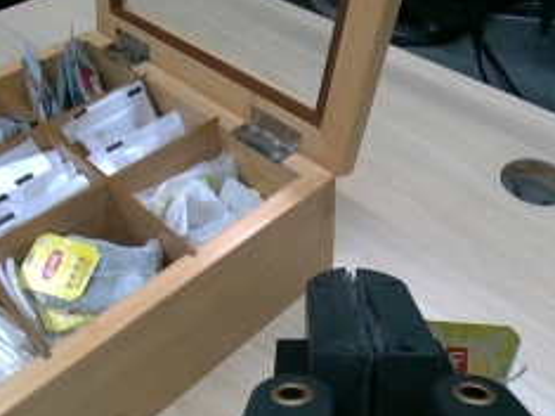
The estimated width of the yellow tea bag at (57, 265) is three centimetres.
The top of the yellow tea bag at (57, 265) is seven centimetres above the tabletop.
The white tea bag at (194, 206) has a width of two centimetres.
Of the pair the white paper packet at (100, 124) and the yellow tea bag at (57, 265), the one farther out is the white paper packet.
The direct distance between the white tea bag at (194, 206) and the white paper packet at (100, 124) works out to ten centimetres.
